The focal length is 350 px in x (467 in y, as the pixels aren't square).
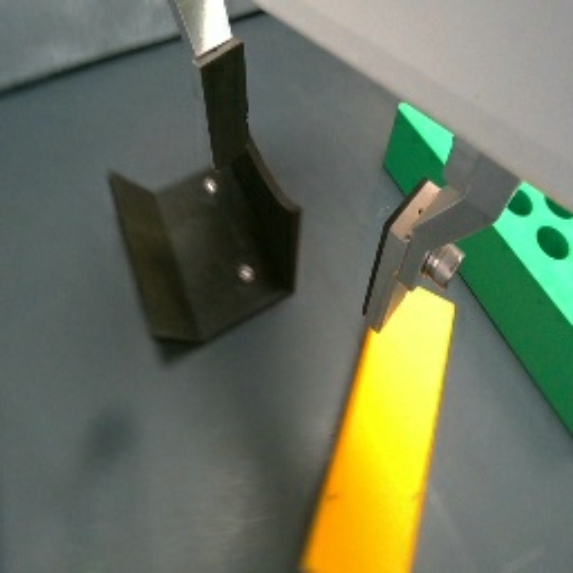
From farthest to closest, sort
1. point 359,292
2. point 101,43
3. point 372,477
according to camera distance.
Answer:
point 101,43, point 359,292, point 372,477

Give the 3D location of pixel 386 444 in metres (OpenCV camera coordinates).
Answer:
(0.061, 0.068, 0.199)

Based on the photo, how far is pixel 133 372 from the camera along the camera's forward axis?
0.246m

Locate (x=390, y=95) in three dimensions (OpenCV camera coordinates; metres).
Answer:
(0.120, -0.156, 0.378)

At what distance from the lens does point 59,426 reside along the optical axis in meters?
0.230

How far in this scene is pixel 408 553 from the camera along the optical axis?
0.583 ft

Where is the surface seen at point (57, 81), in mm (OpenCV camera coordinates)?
(-240, -166, 373)

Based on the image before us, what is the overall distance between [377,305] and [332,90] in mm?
293

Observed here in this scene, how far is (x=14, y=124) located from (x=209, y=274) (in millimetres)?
250

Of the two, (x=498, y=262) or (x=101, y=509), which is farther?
(x=498, y=262)

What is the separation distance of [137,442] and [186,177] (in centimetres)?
17.1

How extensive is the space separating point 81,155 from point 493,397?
15.04 inches

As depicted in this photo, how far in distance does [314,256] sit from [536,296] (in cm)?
15.5

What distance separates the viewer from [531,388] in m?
0.248

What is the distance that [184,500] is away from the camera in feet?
0.703

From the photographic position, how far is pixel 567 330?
21.7 cm

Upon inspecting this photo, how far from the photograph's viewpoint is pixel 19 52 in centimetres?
35.6

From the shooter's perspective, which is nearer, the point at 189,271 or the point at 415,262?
the point at 415,262

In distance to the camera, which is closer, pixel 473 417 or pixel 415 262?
pixel 415 262

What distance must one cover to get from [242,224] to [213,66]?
151 mm

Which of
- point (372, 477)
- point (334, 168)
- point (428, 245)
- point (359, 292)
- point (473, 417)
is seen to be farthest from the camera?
point (334, 168)

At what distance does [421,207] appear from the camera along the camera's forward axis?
113 mm

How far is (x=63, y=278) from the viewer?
0.275m
